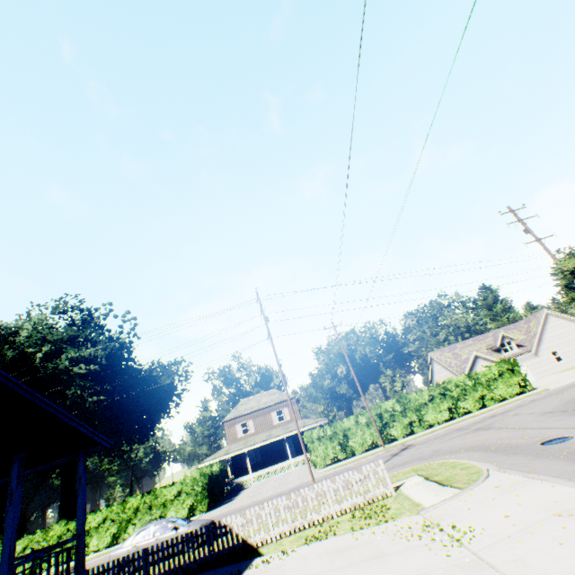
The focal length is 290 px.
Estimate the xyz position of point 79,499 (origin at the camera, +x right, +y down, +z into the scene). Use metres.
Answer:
(-6.81, 6.96, 9.41)

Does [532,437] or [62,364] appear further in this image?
[62,364]

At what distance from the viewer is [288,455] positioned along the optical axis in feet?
122

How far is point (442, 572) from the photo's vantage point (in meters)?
5.57

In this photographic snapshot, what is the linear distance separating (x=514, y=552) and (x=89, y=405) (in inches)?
2095

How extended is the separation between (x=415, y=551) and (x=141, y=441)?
2383 inches

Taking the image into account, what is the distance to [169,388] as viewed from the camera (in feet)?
169

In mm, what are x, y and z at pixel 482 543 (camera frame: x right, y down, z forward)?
(4211, 5508, 6195)

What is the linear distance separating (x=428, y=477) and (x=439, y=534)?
5.35m

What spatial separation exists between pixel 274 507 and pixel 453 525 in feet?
22.9

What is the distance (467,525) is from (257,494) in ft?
72.0

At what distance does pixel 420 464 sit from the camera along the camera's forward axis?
14.4 meters

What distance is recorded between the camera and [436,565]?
231 inches

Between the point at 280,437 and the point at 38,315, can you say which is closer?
the point at 280,437

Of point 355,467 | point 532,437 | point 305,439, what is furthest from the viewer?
point 305,439

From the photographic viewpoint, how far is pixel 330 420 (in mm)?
63469

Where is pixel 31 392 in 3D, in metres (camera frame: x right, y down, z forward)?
(-7.20, 2.95, 8.09)

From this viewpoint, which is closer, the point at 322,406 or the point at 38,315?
the point at 38,315

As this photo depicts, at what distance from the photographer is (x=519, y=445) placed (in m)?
12.2

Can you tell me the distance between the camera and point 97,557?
21.2 m

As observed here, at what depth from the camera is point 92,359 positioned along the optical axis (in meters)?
45.5

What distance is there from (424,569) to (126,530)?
2863 centimetres

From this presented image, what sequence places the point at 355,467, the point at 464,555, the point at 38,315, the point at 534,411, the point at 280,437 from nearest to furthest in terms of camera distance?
1. the point at 464,555
2. the point at 534,411
3. the point at 355,467
4. the point at 280,437
5. the point at 38,315
